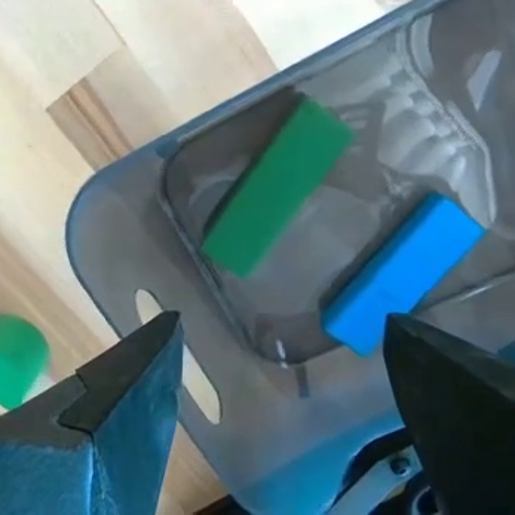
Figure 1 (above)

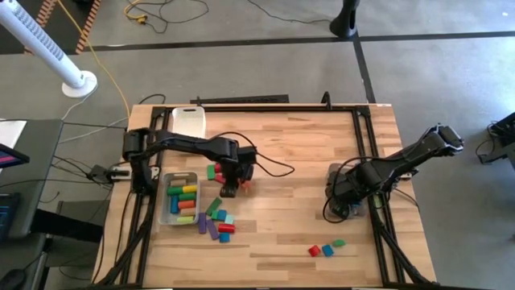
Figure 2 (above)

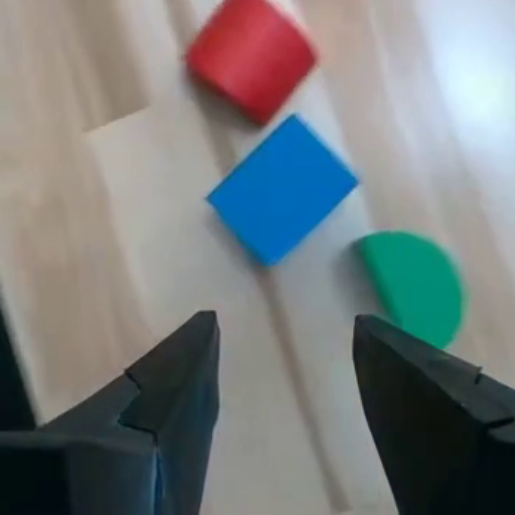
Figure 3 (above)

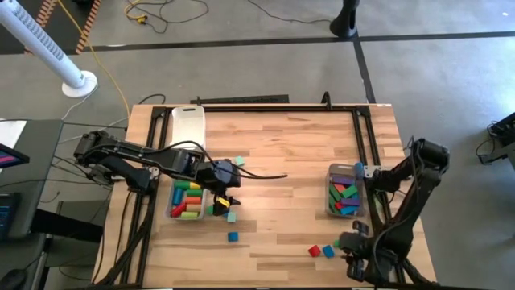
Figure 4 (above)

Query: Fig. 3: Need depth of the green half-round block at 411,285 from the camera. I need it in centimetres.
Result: Maybe 13.2 centimeters.
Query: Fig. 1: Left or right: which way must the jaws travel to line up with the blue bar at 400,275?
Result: Right!
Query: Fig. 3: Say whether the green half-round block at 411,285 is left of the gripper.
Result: No
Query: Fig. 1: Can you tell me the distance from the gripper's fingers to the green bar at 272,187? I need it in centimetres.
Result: Looks like 9.1 centimeters.
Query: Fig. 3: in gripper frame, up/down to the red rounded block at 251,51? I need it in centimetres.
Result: Around 6.1 centimeters up, I think.
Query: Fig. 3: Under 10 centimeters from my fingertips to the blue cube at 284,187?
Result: Yes
